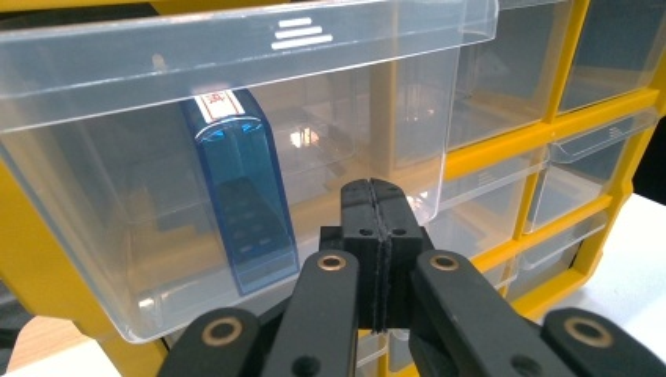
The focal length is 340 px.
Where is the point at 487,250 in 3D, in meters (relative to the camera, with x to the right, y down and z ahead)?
(0.115, 0.047, 0.251)

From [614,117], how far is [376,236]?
259mm

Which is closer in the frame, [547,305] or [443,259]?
[443,259]

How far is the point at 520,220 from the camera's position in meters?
0.25

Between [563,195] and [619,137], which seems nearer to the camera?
[619,137]

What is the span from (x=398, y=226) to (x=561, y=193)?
0.794 feet

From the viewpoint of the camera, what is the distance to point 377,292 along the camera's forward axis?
86 millimetres

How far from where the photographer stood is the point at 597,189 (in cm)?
29.2

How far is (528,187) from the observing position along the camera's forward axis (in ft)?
0.77

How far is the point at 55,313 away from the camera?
0.11 meters

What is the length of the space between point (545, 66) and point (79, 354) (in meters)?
0.47

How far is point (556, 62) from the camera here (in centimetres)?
19.4

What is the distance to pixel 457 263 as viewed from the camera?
7.5cm

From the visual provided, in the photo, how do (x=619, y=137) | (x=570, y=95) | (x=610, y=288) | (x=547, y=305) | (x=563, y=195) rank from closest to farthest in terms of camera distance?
(x=570, y=95), (x=619, y=137), (x=563, y=195), (x=547, y=305), (x=610, y=288)

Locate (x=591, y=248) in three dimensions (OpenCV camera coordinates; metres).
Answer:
(0.257, 0.061, 0.335)

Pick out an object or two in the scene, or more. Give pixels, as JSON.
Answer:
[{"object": "translucent blue case", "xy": [239, 195]}]

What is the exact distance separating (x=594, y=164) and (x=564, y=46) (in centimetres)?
12.7

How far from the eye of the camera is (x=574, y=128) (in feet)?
0.74
